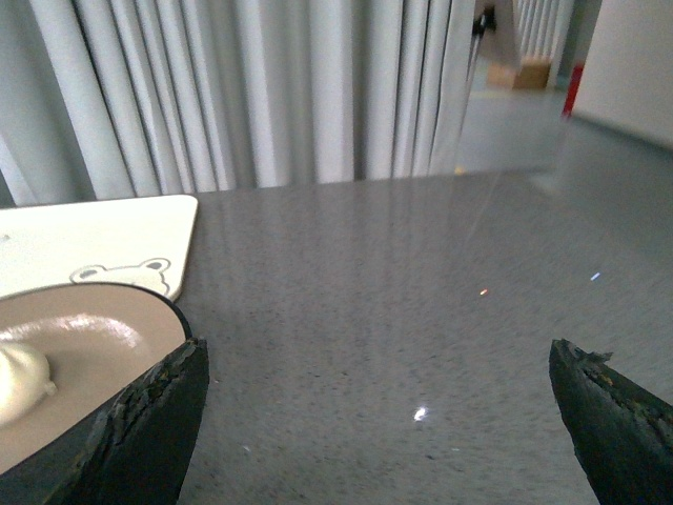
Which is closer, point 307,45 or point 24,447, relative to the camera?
point 24,447

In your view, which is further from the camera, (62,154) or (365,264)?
(62,154)

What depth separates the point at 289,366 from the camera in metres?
0.346

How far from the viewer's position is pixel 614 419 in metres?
0.079

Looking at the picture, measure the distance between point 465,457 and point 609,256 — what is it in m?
0.387

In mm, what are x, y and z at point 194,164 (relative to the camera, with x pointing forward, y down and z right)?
(634, -141, -217)

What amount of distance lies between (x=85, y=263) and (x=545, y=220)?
61.9 cm

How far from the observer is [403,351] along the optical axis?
366 mm

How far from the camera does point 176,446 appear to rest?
0.084 metres

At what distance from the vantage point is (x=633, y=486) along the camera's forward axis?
0.075 m

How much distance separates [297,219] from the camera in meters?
0.609

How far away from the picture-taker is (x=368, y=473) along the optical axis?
0.862 ft

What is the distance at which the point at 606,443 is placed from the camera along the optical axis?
8.1 centimetres

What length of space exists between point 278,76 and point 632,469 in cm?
61.9

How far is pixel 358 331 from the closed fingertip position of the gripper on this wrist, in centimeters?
29.1

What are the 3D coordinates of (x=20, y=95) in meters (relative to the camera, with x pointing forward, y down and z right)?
(0.551, -0.216, -0.420)

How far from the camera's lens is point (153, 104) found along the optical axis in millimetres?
577

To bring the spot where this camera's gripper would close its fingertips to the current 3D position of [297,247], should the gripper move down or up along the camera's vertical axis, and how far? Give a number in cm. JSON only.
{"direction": "up", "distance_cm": 3.5}

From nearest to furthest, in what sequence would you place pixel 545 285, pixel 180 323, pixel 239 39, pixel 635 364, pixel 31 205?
pixel 180 323 < pixel 635 364 < pixel 545 285 < pixel 239 39 < pixel 31 205

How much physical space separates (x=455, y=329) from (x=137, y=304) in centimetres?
28.1

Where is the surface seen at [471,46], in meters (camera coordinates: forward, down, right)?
(0.623, -0.316, 0.202)

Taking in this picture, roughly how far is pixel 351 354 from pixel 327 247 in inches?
7.83

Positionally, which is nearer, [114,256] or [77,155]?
[114,256]

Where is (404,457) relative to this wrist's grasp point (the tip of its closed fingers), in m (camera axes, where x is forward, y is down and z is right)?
(0.174, 0.109, 0.037)

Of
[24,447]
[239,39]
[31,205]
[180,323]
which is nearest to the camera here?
[24,447]

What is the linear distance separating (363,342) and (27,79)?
56.2cm

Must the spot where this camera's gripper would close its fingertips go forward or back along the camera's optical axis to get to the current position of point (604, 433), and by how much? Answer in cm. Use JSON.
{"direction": "back", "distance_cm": 1.9}
